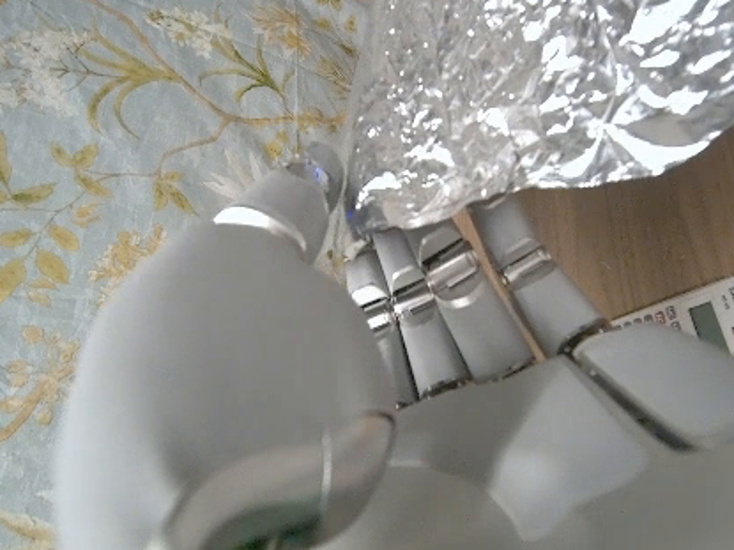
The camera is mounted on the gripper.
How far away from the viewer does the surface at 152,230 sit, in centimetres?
I'd estimate 45.7 centimetres.
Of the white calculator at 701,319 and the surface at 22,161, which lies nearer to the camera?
Looks like the white calculator at 701,319.
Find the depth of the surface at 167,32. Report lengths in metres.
That's 0.559 metres.
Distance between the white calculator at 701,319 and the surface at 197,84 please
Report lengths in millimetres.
Approximately 594 millimetres.
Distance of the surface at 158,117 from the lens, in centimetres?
50.7 centimetres or so.
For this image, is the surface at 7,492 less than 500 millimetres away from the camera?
yes
